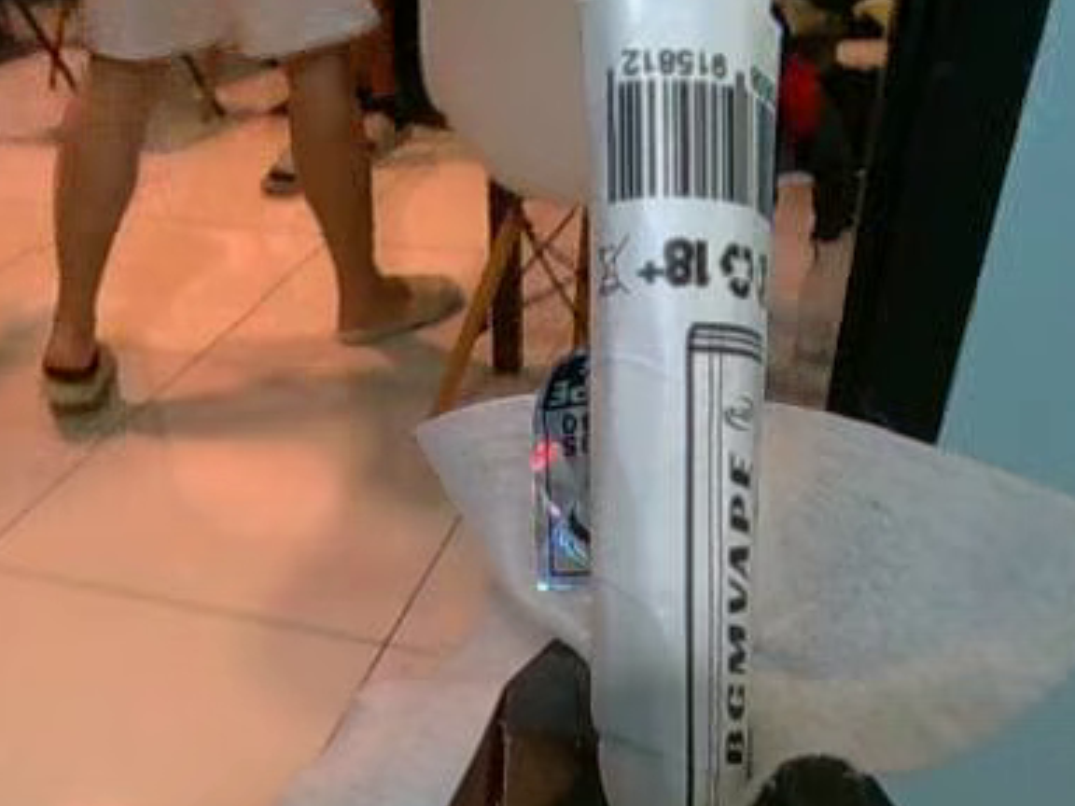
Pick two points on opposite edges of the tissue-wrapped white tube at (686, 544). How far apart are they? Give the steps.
Physical size ≈ 1.1 cm
Edge pixels: (594, 544), (751, 544)
Size in the image = 751 - 594 = 157 px
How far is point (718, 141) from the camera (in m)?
0.074
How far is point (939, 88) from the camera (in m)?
0.297
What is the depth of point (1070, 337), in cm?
32.6
